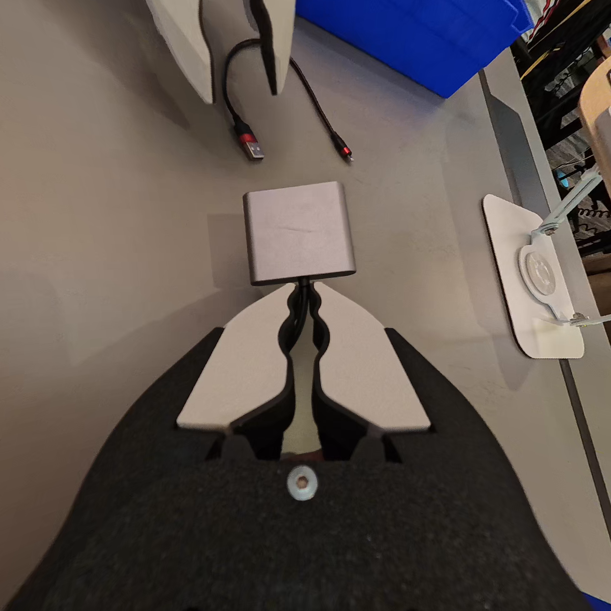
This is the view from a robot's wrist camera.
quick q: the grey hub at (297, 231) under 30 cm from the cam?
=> Yes
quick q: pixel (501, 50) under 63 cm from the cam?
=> Yes
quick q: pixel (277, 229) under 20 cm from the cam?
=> Yes
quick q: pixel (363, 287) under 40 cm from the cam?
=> Yes
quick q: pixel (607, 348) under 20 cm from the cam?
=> No
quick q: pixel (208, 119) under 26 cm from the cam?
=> Yes
